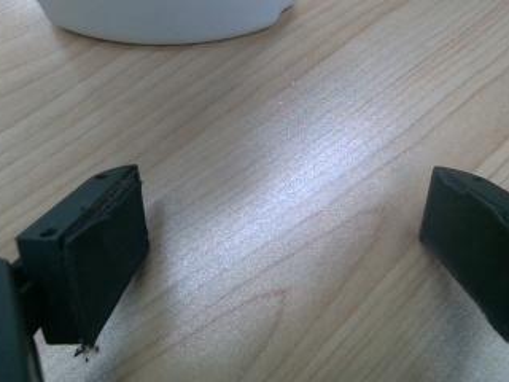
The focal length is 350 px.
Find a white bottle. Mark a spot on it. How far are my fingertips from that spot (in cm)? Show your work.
Where the fingertips would meet: at (293, 197), depth ≈ 11.2 cm
White bottle: at (137, 21), depth ≈ 12.3 cm
Forward = object depth - fingertip depth = 12.3 - 11.2 = 1.1 cm
Right of the fingertips ≈ -5.5 cm
Down from the fingertips ≈ -6.3 cm
Straight-line distance = √(forward² + right² + down²) = √(1.1² + (-5.5)² + (-6.3)²) = 8.4 cm
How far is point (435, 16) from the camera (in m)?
0.14
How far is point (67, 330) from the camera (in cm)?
6.5
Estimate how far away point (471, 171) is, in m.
0.11
